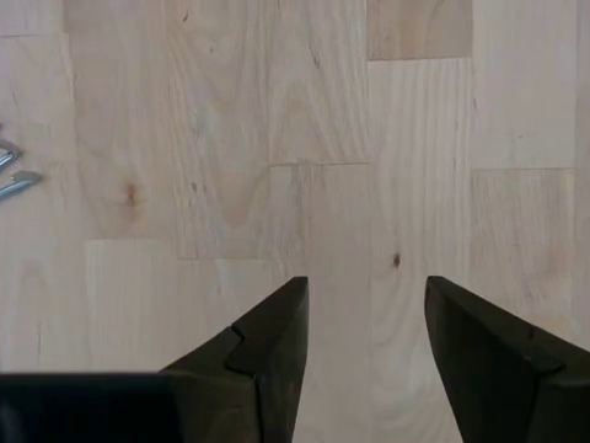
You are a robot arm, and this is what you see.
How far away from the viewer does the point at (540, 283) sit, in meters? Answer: 0.177 meters
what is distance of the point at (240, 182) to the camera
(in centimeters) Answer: 19.1 centimeters
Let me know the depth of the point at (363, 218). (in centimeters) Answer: 18.5 centimeters
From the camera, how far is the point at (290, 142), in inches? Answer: 7.4 inches
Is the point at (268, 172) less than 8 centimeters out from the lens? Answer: No
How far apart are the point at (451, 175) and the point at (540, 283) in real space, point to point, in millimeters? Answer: 66 millimeters
